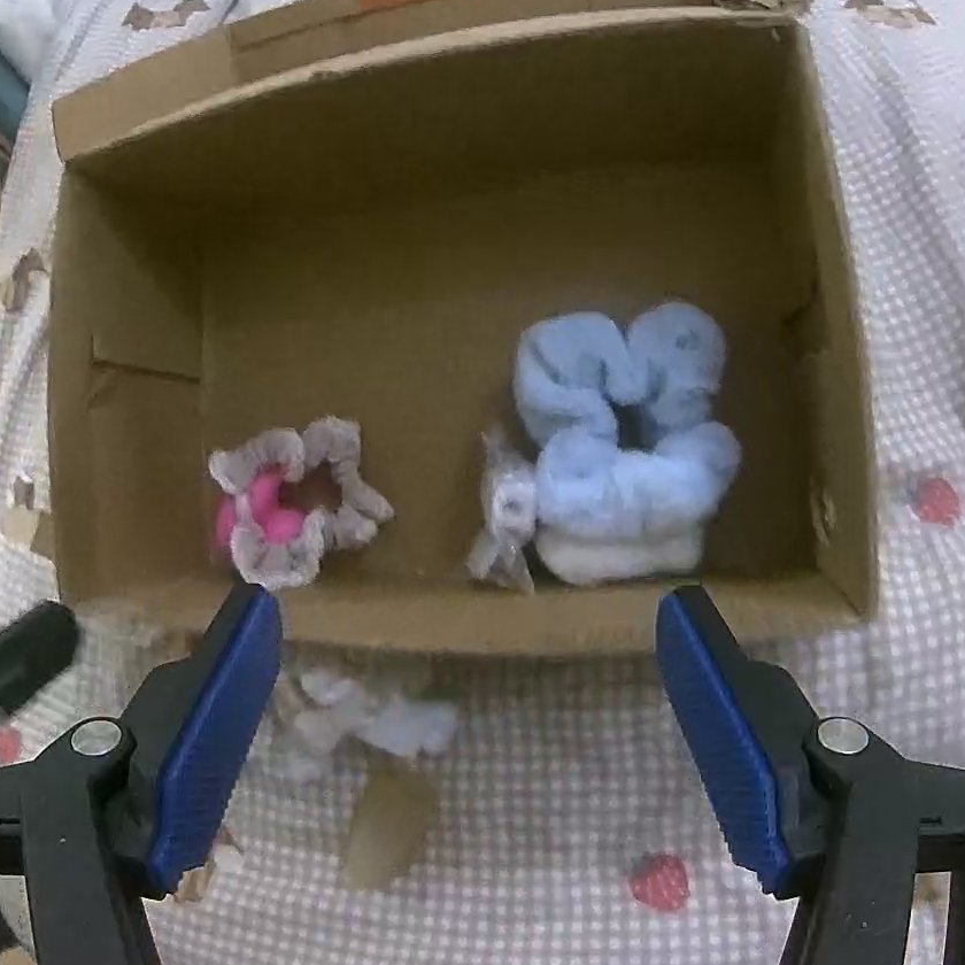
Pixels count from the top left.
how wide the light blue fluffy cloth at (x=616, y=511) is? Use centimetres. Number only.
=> 7.1
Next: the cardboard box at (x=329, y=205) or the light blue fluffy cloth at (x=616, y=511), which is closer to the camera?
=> light blue fluffy cloth
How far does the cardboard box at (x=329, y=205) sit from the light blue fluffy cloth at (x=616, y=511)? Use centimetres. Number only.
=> 19.9
